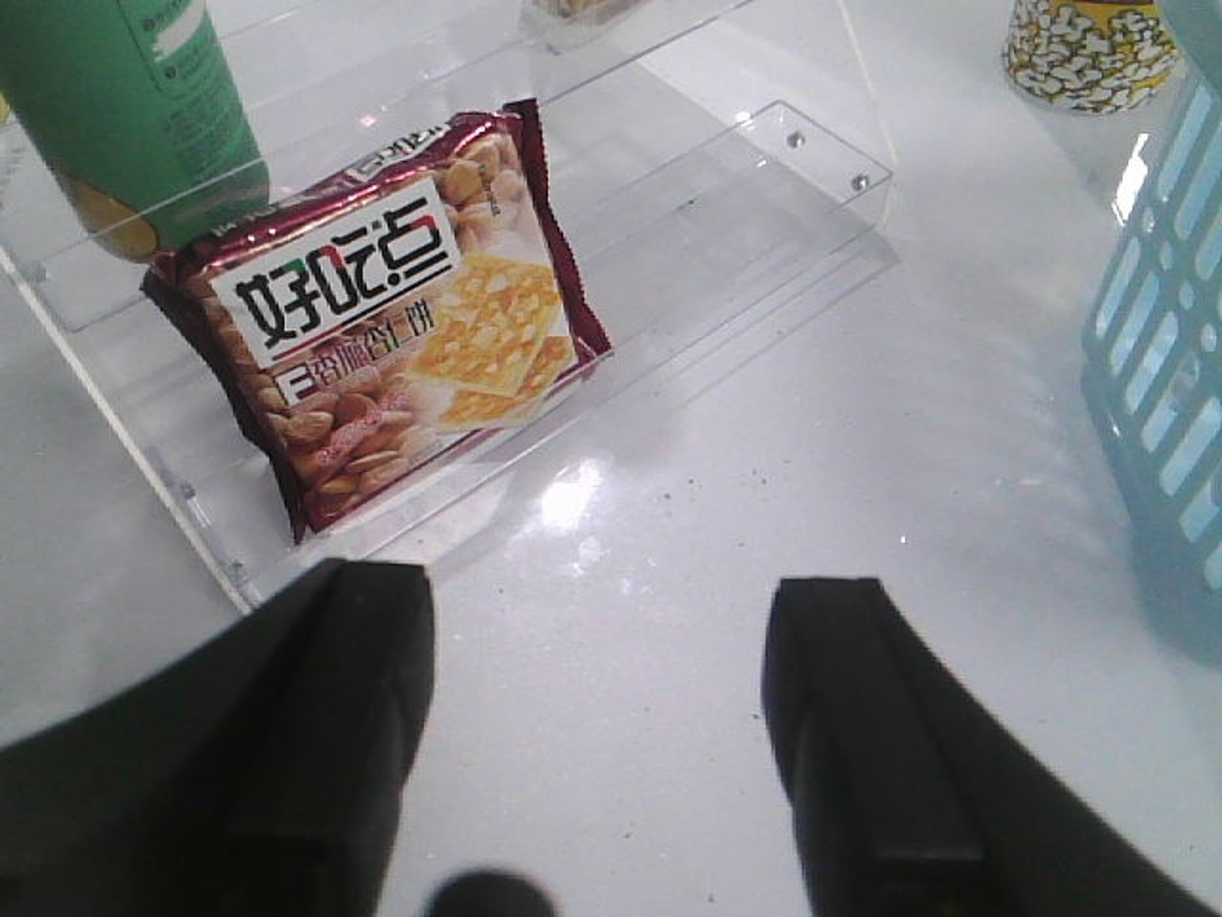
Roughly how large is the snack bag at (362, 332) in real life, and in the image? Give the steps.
Actual size ≈ 13.6 cm
Edge pixels: (229, 399), (561, 234)
Size in pixels = sqrt((561 - 229)^2 + (399 - 234)^2) = 371 px
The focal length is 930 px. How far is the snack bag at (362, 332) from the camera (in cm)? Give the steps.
Depth = focal length * actual size / size in pixels = 930 * 13.6 / 371 = 34.1 cm
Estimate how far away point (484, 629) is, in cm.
35.1
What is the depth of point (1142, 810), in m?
0.31
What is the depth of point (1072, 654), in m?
0.34
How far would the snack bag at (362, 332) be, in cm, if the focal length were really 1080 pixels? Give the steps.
Depth = focal length * actual size / size in pixels = 1080 * 13.6 / 371 = 39.6 cm
